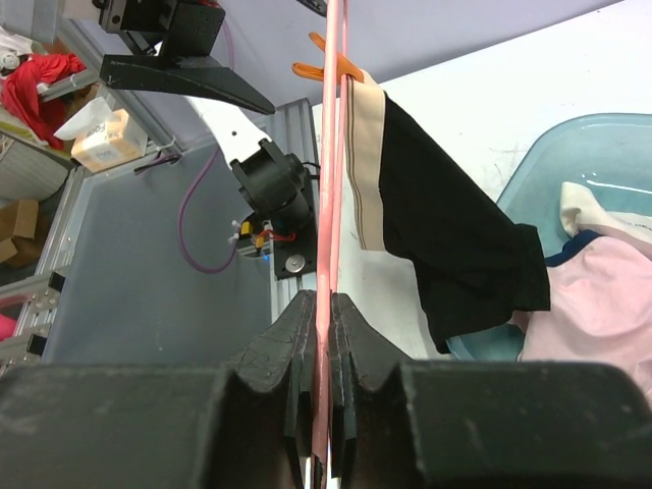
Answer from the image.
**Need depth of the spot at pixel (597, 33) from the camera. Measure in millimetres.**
I'd estimate 640 mm.

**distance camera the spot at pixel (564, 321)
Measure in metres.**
Looks like 0.379 m.

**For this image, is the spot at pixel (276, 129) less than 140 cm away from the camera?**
yes

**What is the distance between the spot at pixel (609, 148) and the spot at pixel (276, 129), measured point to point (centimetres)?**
Approximately 53.1 cm.

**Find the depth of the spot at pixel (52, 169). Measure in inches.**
80.8 in or so.

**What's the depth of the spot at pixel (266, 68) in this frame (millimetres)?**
The camera is 724 mm from the spot at pixel (266, 68).

